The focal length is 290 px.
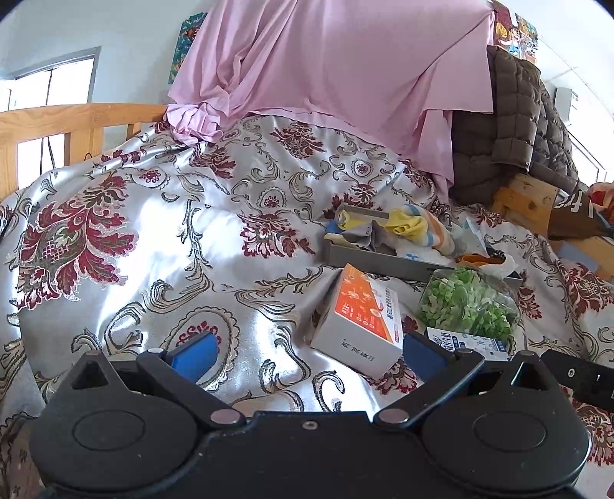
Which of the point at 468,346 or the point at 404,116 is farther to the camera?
the point at 404,116

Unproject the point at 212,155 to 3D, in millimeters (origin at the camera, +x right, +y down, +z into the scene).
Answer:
(-254, -282, 672)

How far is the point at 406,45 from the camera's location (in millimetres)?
930

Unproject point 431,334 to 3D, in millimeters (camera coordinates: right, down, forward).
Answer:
(134, 77, 293)

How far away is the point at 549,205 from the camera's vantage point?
591 millimetres

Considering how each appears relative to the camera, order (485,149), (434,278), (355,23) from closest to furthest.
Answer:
(434,278) < (485,149) < (355,23)

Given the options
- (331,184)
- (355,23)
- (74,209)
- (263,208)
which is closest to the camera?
(74,209)

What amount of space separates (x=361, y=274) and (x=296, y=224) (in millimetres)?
201

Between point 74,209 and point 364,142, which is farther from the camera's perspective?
point 364,142

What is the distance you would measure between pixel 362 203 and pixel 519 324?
1.507 ft

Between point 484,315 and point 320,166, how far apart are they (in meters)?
0.55

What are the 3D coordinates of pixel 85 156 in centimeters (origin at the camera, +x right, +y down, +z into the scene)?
(-46.7, -22.5, 42.6)

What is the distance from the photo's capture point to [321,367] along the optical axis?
0.755ft

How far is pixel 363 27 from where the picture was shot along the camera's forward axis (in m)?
0.91

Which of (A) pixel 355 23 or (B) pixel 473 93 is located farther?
(A) pixel 355 23

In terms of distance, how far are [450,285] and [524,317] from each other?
0.646 ft

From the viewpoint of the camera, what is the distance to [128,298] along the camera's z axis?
22.0 centimetres

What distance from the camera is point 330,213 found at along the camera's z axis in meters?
0.65

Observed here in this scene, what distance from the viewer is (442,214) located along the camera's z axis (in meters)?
0.80

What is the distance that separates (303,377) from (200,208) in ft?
0.78

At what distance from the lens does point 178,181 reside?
0.40m

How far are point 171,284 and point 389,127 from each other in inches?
43.20

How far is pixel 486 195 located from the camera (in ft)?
2.64
